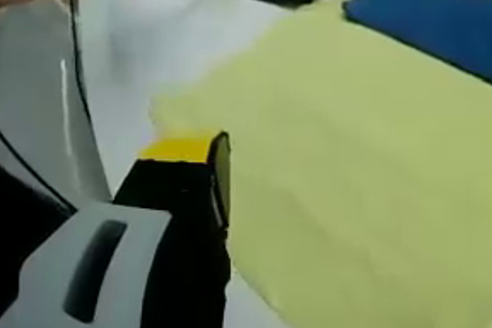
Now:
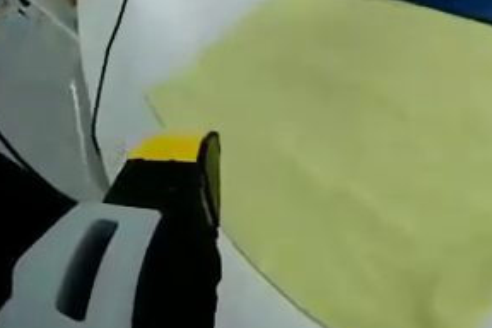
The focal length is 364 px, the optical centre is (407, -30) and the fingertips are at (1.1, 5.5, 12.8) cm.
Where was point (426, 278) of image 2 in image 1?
[421, 321]
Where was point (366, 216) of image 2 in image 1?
[366, 260]
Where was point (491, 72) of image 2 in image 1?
out of view
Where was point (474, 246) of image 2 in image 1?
[465, 300]
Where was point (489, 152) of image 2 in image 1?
[486, 218]
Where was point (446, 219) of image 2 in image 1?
[442, 274]
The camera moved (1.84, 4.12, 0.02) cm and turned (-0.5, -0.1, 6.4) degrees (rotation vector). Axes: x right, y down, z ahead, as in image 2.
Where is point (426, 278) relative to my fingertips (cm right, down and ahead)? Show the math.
In image 1: (421, 321)
Lens distortion: too large to triangulate
Depth ≈ 12.4 cm
Right of the camera ≈ 0.9 cm
Down from the camera ≈ 14.3 cm
Offset = (right, down, depth) − fingertips = (0.9, 14.3, 12.4) − (1.1, 5.5, 12.8) = (-0.2, 8.8, -0.4) cm
Between the fingers? no
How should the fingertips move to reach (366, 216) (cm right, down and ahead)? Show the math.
In image 1: (366, 260)
Lens distortion: too large to triangulate
Depth ≈ 16.1 cm
Right of the camera ≈ -2.2 cm
Down from the camera ≈ 13.1 cm
Offset = (right, down, depth) − fingertips = (-2.2, 13.1, 16.1) − (1.1, 5.5, 12.8) = (-3.3, 7.6, 3.3) cm
Between the fingers? no
